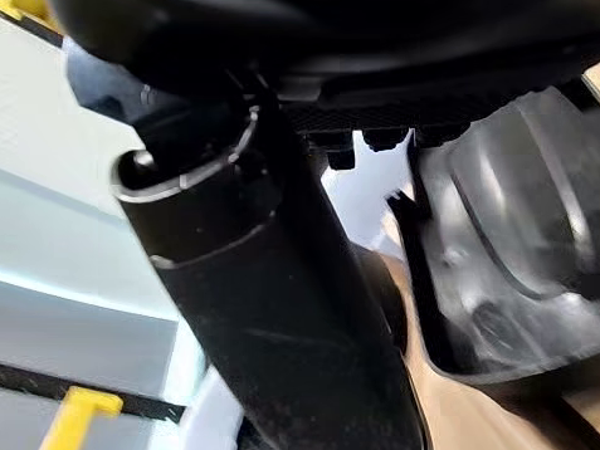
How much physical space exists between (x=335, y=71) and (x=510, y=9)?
0.024 meters

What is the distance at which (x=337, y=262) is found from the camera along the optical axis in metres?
0.073

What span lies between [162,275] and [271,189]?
2.4cm

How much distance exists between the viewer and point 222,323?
7.1cm

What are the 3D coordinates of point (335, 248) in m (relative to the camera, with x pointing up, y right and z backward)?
(-0.005, 0.007, -0.073)

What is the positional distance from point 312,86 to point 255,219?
23mm

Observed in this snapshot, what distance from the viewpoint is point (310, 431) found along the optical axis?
0.084m

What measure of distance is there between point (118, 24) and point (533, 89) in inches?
2.44

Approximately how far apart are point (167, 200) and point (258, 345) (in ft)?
0.105

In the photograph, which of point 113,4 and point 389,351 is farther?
point 389,351

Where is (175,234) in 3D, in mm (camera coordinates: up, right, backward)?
(-2, -20, -64)

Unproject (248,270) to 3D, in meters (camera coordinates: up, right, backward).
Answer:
(-0.008, -0.009, -0.068)

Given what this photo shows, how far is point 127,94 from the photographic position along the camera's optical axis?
6.0cm

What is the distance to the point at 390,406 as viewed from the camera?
0.085m

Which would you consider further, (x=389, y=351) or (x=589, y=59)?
(x=389, y=351)

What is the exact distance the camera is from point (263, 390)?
0.256ft

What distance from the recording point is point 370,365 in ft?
0.261

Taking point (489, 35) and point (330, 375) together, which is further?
point (330, 375)

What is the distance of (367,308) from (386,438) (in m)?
0.034

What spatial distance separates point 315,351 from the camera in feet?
0.248

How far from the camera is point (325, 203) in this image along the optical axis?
2.85 inches
